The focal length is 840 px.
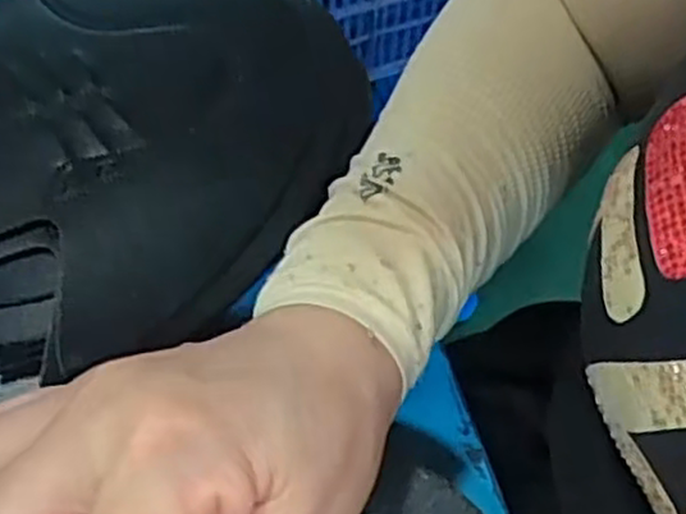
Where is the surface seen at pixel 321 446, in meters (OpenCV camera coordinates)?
(-0.005, 0.045, 0.196)

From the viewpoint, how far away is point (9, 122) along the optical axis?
0.32 m

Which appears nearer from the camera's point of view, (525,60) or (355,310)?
(355,310)

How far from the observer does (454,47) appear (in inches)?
12.44

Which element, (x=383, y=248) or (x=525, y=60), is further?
(x=525, y=60)

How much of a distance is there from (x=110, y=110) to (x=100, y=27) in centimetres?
5.2

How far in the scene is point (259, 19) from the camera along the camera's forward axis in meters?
0.37

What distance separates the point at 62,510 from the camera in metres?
0.18

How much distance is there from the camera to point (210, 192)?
0.32m

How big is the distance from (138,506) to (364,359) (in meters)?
0.07

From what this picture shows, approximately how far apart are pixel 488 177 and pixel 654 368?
0.10 m

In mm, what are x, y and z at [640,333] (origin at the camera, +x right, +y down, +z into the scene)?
(72, 19, 205)

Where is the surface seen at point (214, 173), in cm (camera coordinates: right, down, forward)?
(-4.9, -3.1, 32.1)

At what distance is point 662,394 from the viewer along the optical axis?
7.87 inches

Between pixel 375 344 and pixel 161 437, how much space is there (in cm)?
6.9

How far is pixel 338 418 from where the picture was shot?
0.20 metres

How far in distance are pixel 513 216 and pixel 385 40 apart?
2.390ft

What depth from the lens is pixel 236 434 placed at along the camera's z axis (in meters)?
0.18

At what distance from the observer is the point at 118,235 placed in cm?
30.1

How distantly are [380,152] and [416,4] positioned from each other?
0.73 metres
